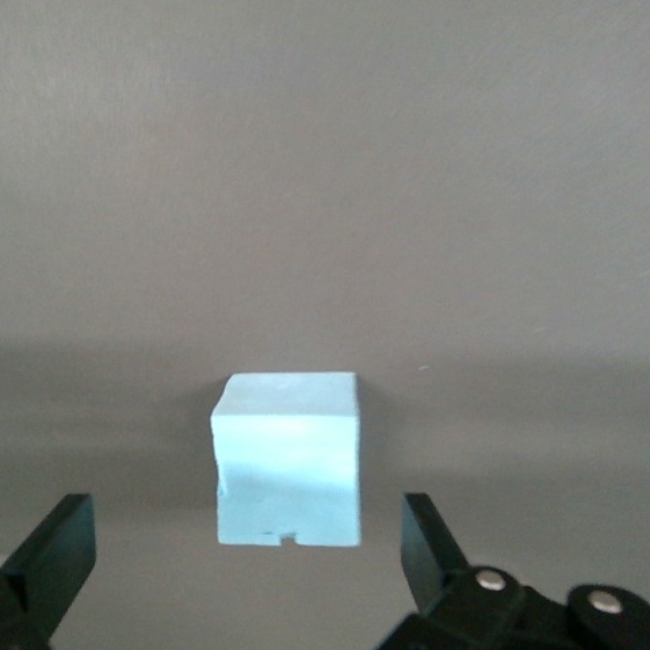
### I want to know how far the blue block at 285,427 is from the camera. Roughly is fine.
Estimated at 22 centimeters.

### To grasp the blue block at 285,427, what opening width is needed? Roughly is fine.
I'd put it at 6 centimeters.

